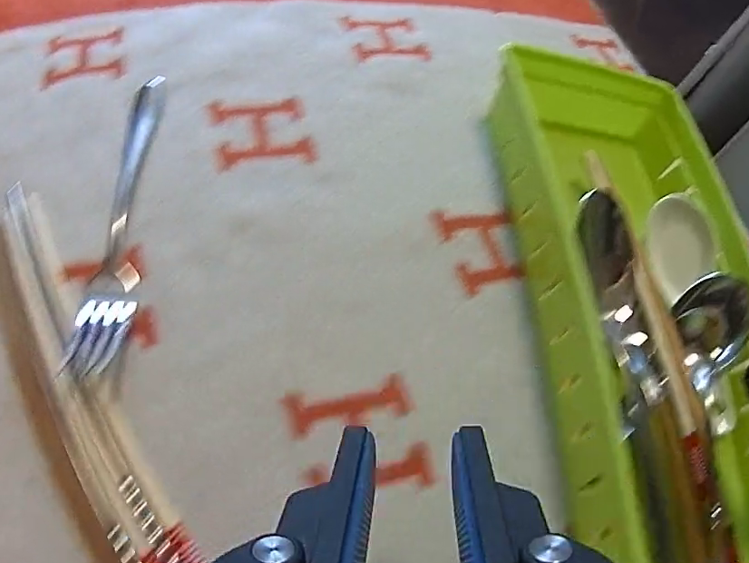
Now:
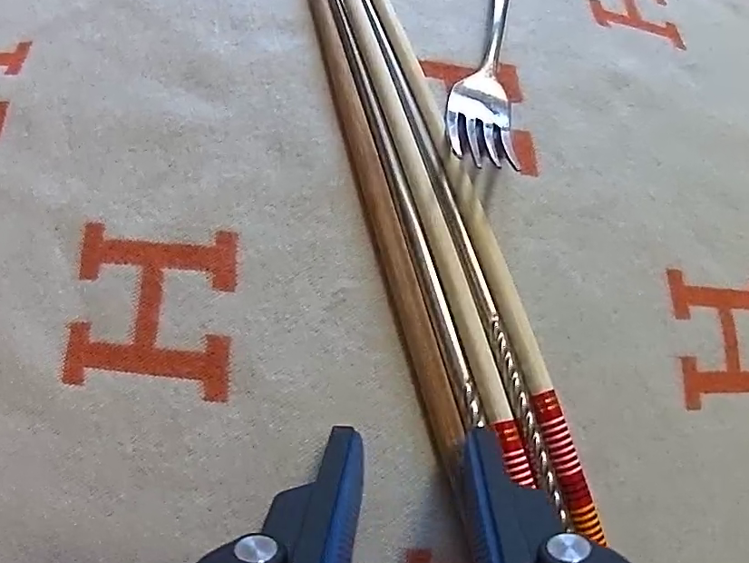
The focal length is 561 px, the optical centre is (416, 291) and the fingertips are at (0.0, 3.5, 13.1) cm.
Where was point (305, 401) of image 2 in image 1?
[25, 555]
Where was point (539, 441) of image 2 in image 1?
out of view
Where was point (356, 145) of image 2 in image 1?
[21, 358]
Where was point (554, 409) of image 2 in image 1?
[185, 537]
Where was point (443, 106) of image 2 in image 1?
[77, 308]
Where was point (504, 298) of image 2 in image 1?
[128, 461]
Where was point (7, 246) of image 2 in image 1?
out of view
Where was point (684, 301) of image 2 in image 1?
[305, 420]
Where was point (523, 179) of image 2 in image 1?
[146, 352]
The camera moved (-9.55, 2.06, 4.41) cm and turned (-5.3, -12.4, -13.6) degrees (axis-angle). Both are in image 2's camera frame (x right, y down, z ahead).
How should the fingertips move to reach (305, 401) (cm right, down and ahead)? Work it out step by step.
Same point in image 1: (25, 555)
Lens distortion: too large to triangulate
Depth ≈ 14.2 cm
Right of the camera = (x - centre x) * depth / focal length = (305 - 416) * 14.2 / 561 = -2.8 cm
Down from the camera = (y - centre y) * depth / focal length = (401 - 291) * 14.2 / 561 = 2.8 cm
Offset = (right, down, depth) - fingertips = (-2.8, 2.8, 14.2) - (0.0, 3.5, 13.1) = (-2.8, -0.7, 1.1) cm
Between the fingers? maybe
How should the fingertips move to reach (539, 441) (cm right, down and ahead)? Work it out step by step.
Same point in image 1: out of view, so can't triangulate
Depth ≈ 13.8 cm
Right of the camera ≈ 3.2 cm
Down from the camera ≈ 3.9 cm
Offset = (right, down, depth) - fingertips = (3.2, 3.9, 13.8) - (0.0, 3.5, 13.1) = (3.2, 0.4, 0.7) cm
Between the fingers? maybe
